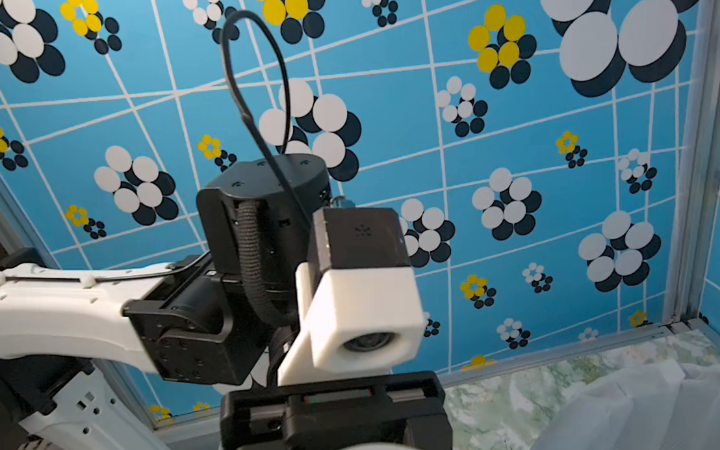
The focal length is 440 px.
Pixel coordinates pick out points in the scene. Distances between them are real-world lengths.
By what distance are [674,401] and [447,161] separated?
40.3 centimetres

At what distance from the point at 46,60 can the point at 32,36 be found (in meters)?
0.026

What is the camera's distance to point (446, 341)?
765mm

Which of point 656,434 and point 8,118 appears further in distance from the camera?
point 8,118

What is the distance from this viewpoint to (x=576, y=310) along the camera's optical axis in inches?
29.52

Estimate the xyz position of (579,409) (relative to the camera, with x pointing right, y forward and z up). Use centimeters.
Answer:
(16.5, 31.1, -13.0)

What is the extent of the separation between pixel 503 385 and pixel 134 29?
702 millimetres

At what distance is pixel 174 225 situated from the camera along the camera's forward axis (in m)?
0.663

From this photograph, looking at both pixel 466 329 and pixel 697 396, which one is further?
pixel 466 329

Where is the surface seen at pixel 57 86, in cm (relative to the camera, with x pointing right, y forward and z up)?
(-38.7, 58.6, 16.1)

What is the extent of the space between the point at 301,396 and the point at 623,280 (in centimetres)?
72.5

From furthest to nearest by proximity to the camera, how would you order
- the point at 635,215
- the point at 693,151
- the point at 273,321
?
the point at 635,215, the point at 693,151, the point at 273,321

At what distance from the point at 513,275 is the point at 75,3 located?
27.41 inches

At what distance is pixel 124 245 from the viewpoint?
2.197 ft

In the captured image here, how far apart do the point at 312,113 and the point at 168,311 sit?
395 mm

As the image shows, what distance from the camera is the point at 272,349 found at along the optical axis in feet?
0.784

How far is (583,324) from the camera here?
2.500 feet

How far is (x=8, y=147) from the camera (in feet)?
2.005

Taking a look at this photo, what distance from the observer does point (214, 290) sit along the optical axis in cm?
28.4

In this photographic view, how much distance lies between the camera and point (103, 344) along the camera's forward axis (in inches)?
11.97

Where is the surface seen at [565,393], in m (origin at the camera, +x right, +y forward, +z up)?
(0.319, 0.644, -0.244)

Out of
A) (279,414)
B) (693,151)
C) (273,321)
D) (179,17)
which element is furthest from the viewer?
(693,151)

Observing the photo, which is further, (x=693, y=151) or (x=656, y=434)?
(x=693, y=151)
